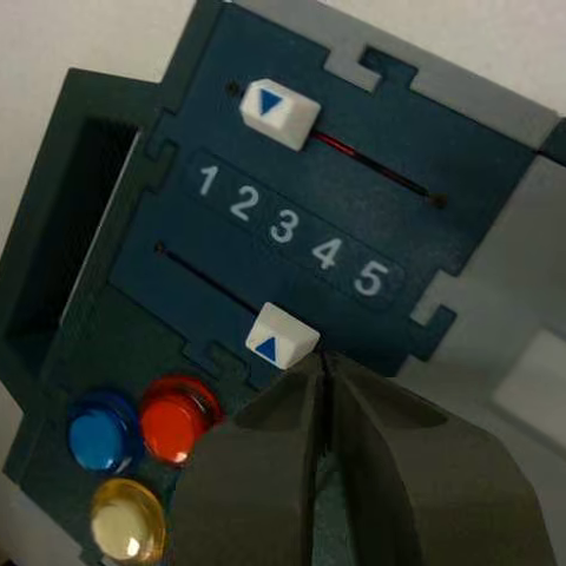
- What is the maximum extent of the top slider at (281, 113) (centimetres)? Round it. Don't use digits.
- two centimetres
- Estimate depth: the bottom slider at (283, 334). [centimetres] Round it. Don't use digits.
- fourteen centimetres
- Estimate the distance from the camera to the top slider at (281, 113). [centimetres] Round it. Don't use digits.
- thirteen centimetres
